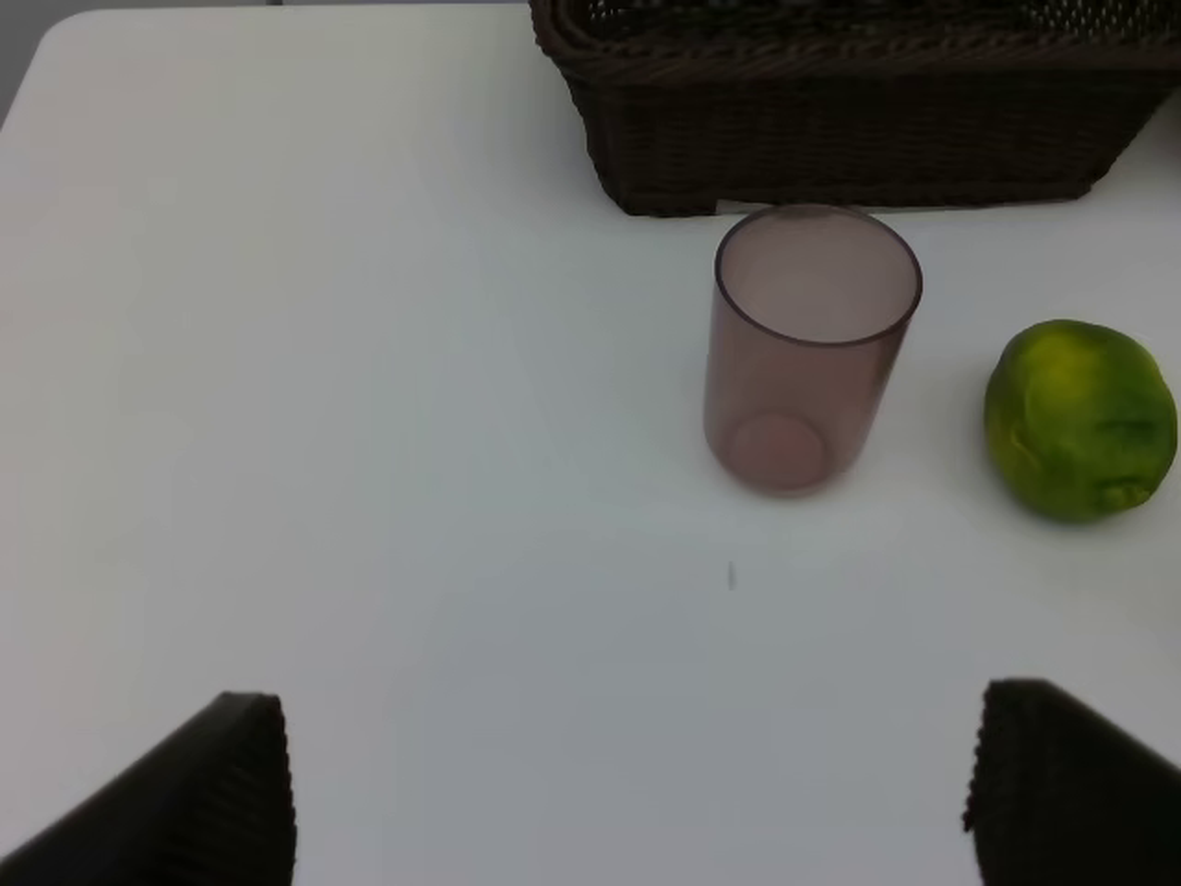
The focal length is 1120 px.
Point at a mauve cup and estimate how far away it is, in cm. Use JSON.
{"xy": [818, 290], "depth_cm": 39.4}
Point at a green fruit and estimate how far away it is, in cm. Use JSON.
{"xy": [1080, 414], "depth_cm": 39.9}
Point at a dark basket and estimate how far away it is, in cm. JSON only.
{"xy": [868, 102], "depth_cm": 46.8}
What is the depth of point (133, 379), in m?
0.47
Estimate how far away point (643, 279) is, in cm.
51.1
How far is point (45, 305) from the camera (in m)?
0.49
